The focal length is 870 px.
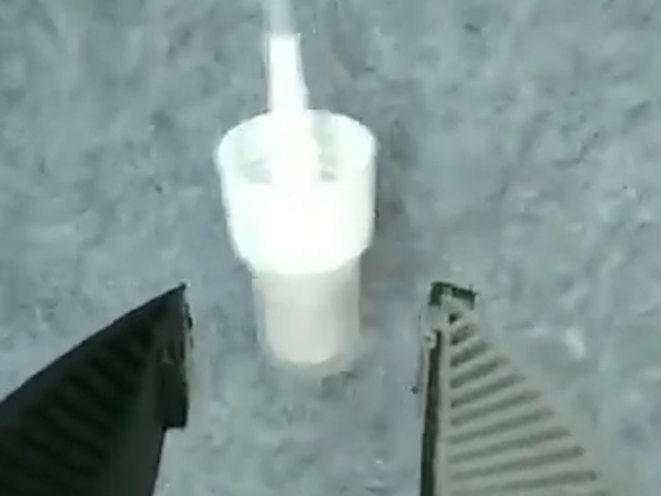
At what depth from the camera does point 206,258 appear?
16.8 cm

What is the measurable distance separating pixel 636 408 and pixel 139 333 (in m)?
0.120

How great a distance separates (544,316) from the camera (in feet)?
0.594

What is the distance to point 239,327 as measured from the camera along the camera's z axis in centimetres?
17.6

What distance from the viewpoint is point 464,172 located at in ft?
0.538

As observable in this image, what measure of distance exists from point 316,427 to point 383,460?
0.056 feet

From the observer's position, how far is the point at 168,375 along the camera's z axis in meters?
0.115

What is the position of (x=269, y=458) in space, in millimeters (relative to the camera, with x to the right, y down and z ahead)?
(-13, 46, 192)

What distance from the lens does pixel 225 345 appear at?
0.177m

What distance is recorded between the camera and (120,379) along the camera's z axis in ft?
0.358

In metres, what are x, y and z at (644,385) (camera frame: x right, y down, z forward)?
(0.064, 0.028, 0.192)

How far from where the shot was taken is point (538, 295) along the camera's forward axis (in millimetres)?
179

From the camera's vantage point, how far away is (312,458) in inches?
7.60

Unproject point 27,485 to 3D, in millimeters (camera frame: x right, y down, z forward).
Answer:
(-32, 25, 90)
